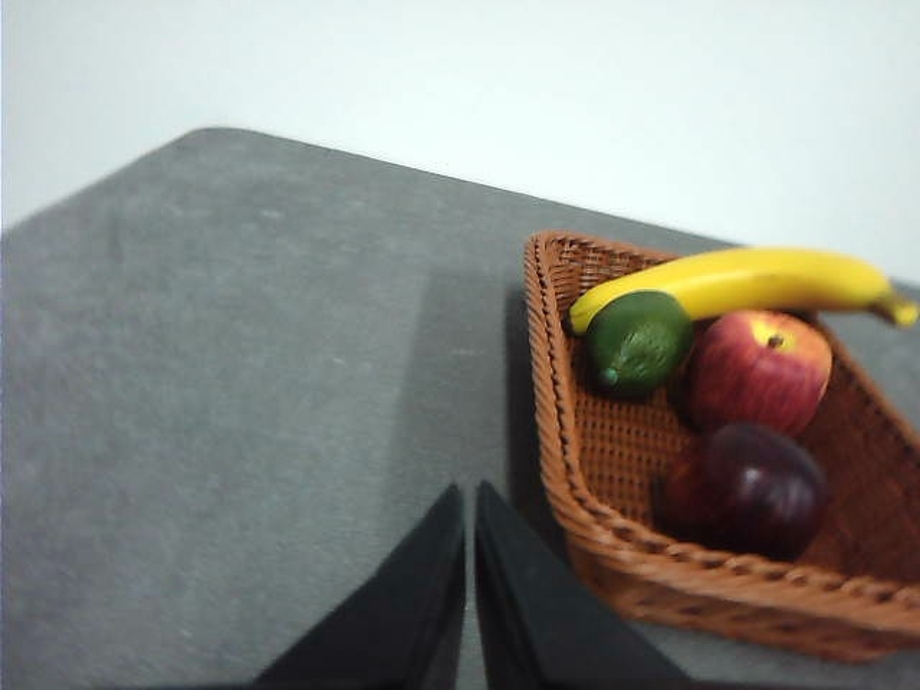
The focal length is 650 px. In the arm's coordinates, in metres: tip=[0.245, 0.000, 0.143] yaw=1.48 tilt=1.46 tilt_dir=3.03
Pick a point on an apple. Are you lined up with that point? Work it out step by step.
Apple: pixel (758, 367)
Spot straight below the gripper: below the picture
Error right in the picture ≈ 0.158 m
Error up in the picture ≈ 0.193 m
Picture right, in the arm's axes = (cos(yaw), sin(yaw)) = (cos(1.48), sin(1.48)) = (0.091, 0.996)
Picture up, in the arm's axes = (-sin(yaw), cos(yaw)) = (-0.996, 0.091)
Move = error right × picture right + error up × picture up = 0.158 × (0.091, 0.996) + 0.193 × (-0.996, 0.091) = (-0.178, 0.175) m
Target = tip + move = (0.245, 0.000) + (-0.178, 0.175) = (0.067, 0.175) m
Distance to move = √((-0.178)² + 0.175²) = 0.250 m
Lined up (within 0.02 m)? 0.250 ≥ 0.02, so no
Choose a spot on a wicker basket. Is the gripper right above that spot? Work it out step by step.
Wicker basket: pixel (844, 604)
Spot straight below the gripper: below the picture
Error right in the picture ≈ 0.139 m
Error up in the picture ≈ 0.057 m
Picture right, in the arm's axes = (cos(yaw), sin(yaw)) = (cos(1.48), sin(1.48)) = (0.091, 0.996)
Picture up, in the arm's axes = (-sin(yaw), cos(yaw)) = (-0.996, 0.091)
Move = error right × picture right + error up × picture up = 0.139 × (0.091, 0.996) + 0.057 × (-0.996, 0.091) = (-0.044, 0.144) m
Target = tip + move = (0.245, 0.000) + (-0.044, 0.144) = (0.201, 0.144) m
Distance to move = √((-0.044)² + 0.144²) = 0.151 m
Lined up (within 0.02 m)? 0.151 ≥ 0.02, so no
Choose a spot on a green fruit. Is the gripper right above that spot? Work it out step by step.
Green fruit: pixel (640, 337)
Spot straight below the gripper: below the picture
Error right in the picture ≈ 0.106 m
Error up in the picture ≈ 0.224 m
Picture right, in the arm's axes = (cos(yaw), sin(yaw)) = (cos(1.48), sin(1.48)) = (0.091, 0.996)
Picture up, in the arm's axes = (-sin(yaw), cos(yaw)) = (-0.996, 0.091)
Move = error right × picture right + error up × picture up = 0.106 × (0.091, 0.996) + 0.224 × (-0.996, 0.091) = (-0.213, 0.126) m
Target = tip + move = (0.245, 0.000) + (-0.213, 0.126) = (0.032, 0.126) m
Distance to move = √((-0.213)² + 0.126²) = 0.247 m
Lined up (within 0.02 m)? 0.247 ≥ 0.02, so no
